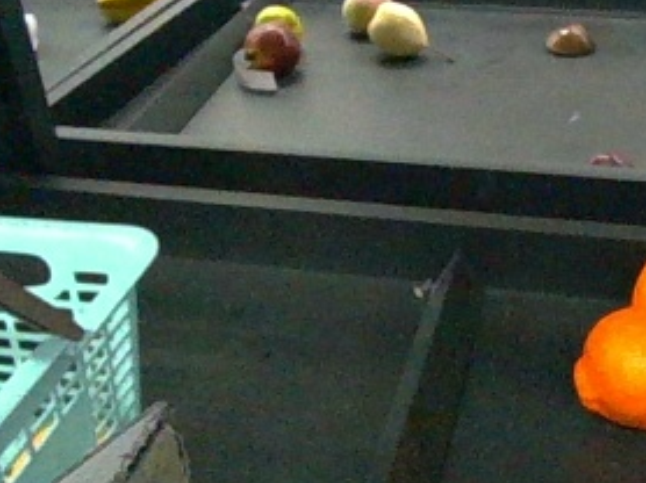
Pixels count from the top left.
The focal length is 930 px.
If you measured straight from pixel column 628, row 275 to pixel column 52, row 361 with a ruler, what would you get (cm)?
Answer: 49.4 cm
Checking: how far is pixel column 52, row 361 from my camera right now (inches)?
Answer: 21.2 in
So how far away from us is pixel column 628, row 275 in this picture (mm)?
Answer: 799 mm
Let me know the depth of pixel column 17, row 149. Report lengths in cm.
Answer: 100.3 cm
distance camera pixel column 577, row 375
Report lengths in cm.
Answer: 71.6 cm
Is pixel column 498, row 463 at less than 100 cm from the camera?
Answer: yes
